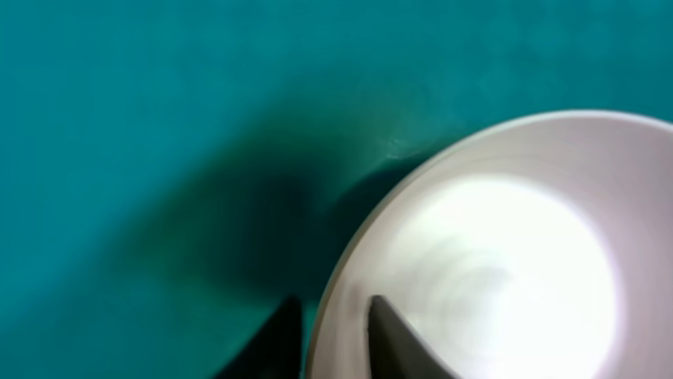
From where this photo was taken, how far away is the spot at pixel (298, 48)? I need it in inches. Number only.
4.7

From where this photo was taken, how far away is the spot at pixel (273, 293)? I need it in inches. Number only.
4.6

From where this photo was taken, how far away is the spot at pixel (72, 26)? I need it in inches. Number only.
4.6

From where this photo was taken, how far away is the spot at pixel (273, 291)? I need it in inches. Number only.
4.6

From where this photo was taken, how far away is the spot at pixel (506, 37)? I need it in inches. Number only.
4.8

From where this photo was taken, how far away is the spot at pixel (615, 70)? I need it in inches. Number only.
4.8

